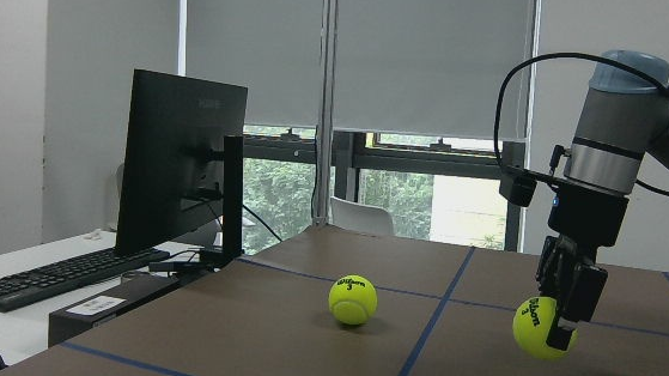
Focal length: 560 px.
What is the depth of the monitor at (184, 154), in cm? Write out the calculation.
Actual size ≈ 31.2 cm
Endpoints: (178, 236), (190, 78)
Apparent size = sqrt((190 - 178)^2 + (236 - 78)^2) = 158 px
Depth = focal length * actual size / apparent size = 560 * 31.2 / 158 = 110.6 cm
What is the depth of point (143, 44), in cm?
256.4
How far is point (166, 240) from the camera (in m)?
1.055
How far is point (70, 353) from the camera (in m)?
0.641
